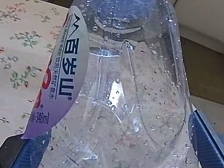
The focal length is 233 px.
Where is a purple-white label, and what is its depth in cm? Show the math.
Position in the image: (61, 81)
Opposite edges: (42, 134), (85, 22)
Apparent size = sqrt((85 - 42)^2 + (134 - 22)^2) = 120 px
True size: about 5.0 cm
Distance from the camera = focal length * true size / apparent size = 233 * 5.0 / 120 = 9.7 cm
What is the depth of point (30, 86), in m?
0.326
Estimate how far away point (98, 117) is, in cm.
8.5
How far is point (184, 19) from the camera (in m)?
1.067
